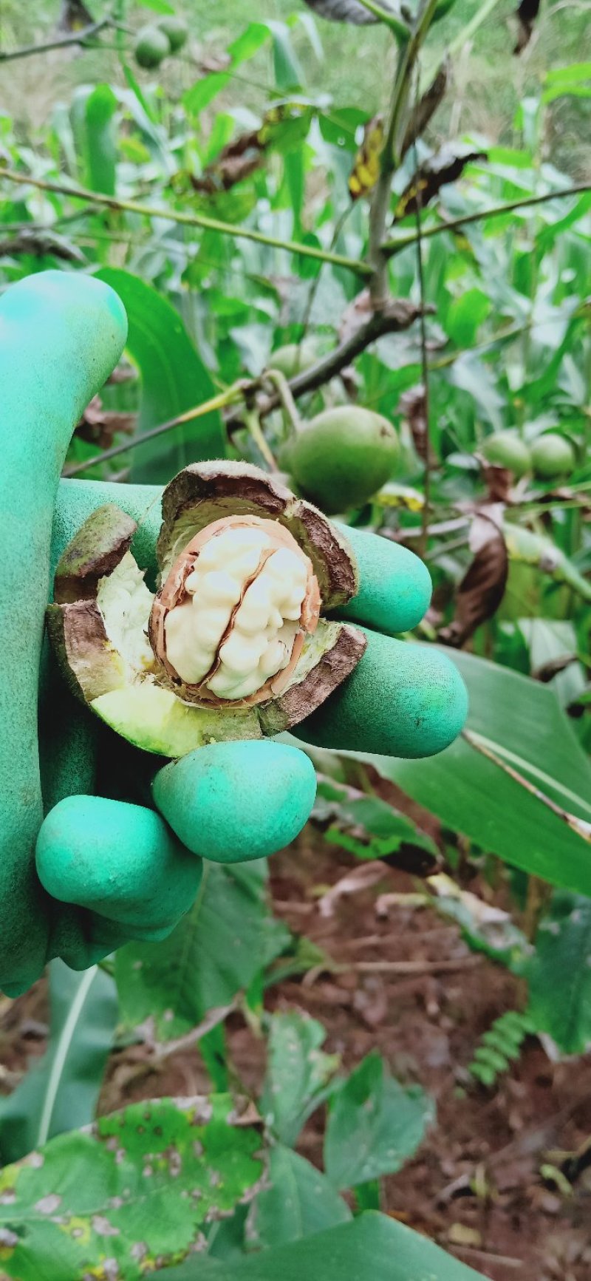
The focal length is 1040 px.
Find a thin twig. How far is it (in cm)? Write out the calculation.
Pixel: (425, 360)
Edge pixels: (417, 76), (425, 552)
Apparent size = √((425 − 417)² + (552 − 76)²) = 476 px
True size ≈ 16.4 cm
Depth = focal length × true size ÷ apparent size = 1040 × 16.4 ÷ 476 = 35.8 cm
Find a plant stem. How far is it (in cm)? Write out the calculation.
Pixel: (162, 428)
Edge pixels: (64, 475), (247, 384)
Apparent size = √((247 − 64)² + (475 − 384)²) = 204 px
True size ≈ 6.8 cm
Depth = focal length × true size ÷ apparent size = 1040 × 6.8 ÷ 204 = 34.7 cm
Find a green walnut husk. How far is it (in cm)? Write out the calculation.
Pixel: (129, 615)
Edge pixels: (60, 661), (352, 559)
Apparent size = √((352 − 60)² + (661 − 559)²) = 309 px
True size ≈ 6.8 cm
Depth = focal length × true size ÷ apparent size = 1040 × 6.8 ÷ 309 = 22.9 cm
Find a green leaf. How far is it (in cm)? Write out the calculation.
Pixel: (165, 382)
Edge pixels: (129, 272), (183, 466)
Apparent size = √((183 − 129)² + (466 − 272)²) = 201 px
True size ≈ 7.3 cm
Depth = focal length × true size ÷ apparent size = 1040 × 7.3 ÷ 201 = 37.8 cm
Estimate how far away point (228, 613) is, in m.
0.219
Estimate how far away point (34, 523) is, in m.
0.219
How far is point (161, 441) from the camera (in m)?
0.381
